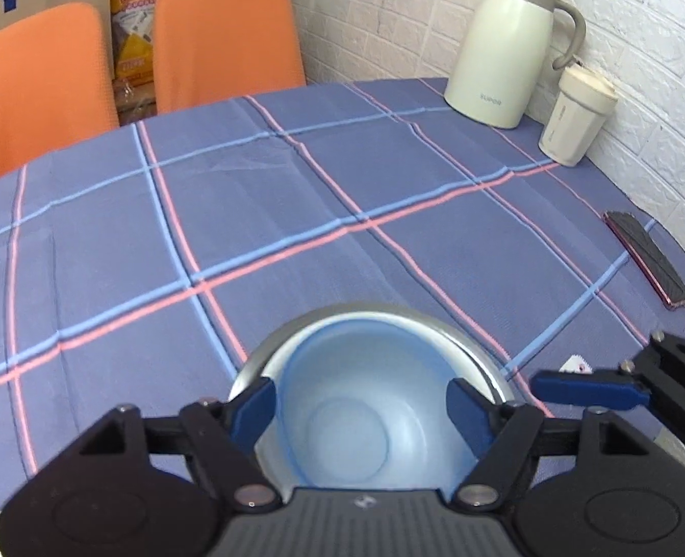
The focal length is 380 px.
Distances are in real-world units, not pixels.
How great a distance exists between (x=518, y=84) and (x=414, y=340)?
482 mm

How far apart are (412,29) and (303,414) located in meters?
0.820

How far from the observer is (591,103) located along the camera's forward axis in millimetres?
387

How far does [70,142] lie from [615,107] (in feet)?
3.316

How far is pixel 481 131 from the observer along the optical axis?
486mm

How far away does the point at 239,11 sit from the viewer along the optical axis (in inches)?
28.05

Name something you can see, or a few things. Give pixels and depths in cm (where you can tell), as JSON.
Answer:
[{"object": "translucent blue bowl", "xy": [356, 412], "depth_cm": 17.7}, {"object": "phone", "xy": [648, 264], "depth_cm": 34.2}, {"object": "lidded cup", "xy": [576, 116], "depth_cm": 41.5}, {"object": "steel bowl", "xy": [479, 355]}, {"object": "white thermos jug", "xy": [500, 49], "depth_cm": 43.0}]

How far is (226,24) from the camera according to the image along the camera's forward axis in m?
0.711

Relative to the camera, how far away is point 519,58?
0.430m

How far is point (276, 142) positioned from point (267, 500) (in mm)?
374

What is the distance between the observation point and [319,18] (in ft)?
3.054

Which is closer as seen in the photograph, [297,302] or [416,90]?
[297,302]

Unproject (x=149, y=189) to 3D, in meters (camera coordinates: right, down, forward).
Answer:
(-0.178, -0.082, 0.310)

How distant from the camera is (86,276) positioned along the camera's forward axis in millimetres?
240

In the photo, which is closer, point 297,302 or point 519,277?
point 297,302

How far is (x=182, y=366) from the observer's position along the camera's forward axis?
0.693 feet

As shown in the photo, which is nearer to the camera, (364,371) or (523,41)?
(364,371)

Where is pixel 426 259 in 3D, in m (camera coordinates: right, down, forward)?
(0.067, -0.015, 0.299)
